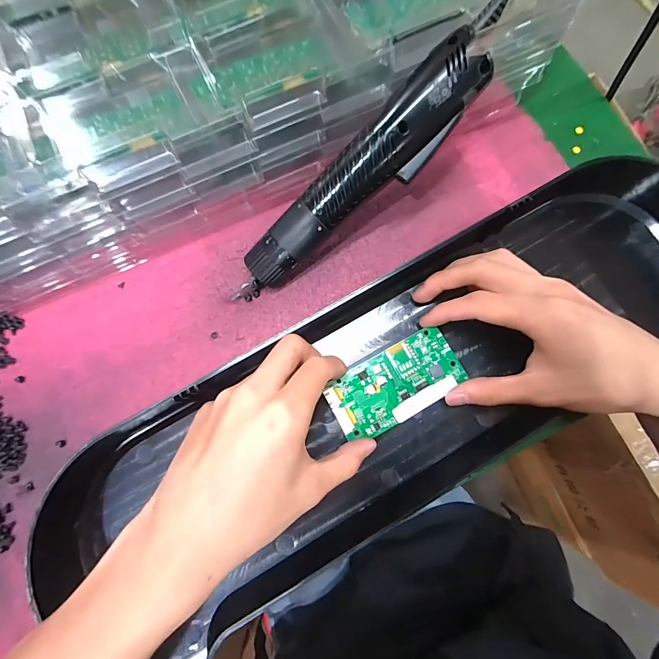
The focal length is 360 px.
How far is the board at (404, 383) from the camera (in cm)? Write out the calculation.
Edges: (337, 420), (455, 353)
Physical size parallel to the image plane: about 9.4 cm
Apparent size = sqrt((455 - 337)^2 + (420 - 353)^2) = 136 px
Distance = focal length * physical size / apparent size = 360 * 9.4 / 136 = 24.9 cm
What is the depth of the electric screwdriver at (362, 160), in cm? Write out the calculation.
Edges: (474, 34), (236, 296)
Physical size parallel to the image plane: about 23.9 cm
Apparent size = sqrt((474 - 236)^2 + (296 - 34)^2) = 354 px
Distance = focal length * physical size / apparent size = 360 * 23.9 / 354 = 24.3 cm
